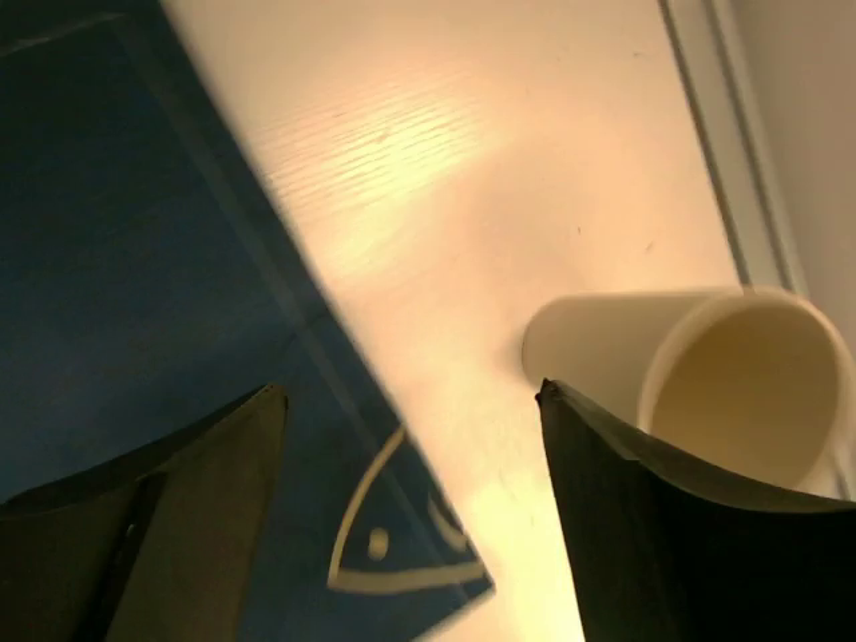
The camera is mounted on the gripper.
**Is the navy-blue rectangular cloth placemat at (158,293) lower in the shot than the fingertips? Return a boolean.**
False.

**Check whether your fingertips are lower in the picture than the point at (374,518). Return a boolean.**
False.

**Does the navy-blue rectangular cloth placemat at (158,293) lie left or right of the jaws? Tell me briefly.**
Left, judging by the image.

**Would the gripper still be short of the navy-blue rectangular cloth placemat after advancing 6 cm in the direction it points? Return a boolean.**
True

